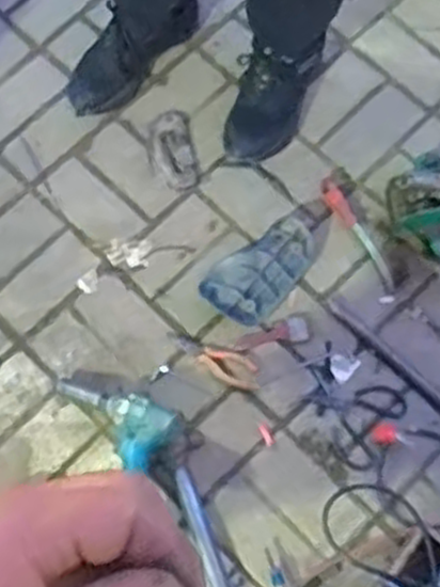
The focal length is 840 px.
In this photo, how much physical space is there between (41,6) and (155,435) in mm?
825

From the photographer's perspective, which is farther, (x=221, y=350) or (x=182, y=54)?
(x=182, y=54)

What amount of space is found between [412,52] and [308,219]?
1.241 feet

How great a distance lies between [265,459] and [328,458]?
0.096 meters

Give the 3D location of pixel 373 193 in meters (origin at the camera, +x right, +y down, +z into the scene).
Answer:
(0.256, -0.165, 1.415)

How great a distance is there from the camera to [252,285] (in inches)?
52.58

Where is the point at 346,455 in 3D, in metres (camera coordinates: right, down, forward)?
(0.194, 0.247, 1.261)

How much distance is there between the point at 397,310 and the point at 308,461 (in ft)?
0.939

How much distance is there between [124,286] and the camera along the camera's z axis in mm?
1370

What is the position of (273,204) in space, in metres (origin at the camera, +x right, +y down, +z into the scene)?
(0.089, -0.146, 1.405)

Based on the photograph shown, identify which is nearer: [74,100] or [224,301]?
[224,301]

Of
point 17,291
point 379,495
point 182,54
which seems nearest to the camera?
point 379,495

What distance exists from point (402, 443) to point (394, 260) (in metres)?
0.298

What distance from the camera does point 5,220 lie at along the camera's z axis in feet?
4.635

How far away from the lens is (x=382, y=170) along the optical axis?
142.7 cm

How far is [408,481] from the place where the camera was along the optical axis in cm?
125.2

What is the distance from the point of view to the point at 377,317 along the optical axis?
4.373 ft

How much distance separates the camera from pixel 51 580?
24.2cm

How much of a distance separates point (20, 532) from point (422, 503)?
1.102 meters

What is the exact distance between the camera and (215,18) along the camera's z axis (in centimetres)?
156.4

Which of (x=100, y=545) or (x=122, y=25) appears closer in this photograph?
(x=100, y=545)

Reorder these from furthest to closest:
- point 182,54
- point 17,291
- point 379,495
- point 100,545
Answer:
1. point 182,54
2. point 17,291
3. point 379,495
4. point 100,545

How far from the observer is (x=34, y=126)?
1.468 meters
